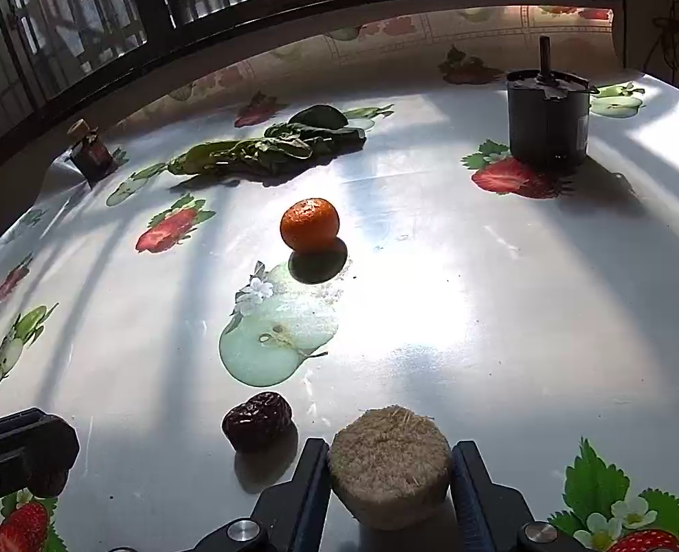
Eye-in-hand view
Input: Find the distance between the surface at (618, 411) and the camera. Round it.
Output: 12 cm
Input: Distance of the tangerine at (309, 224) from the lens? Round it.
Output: 22 cm
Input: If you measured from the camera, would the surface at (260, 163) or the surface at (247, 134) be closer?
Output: the surface at (260, 163)
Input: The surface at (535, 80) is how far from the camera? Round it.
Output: 25 cm
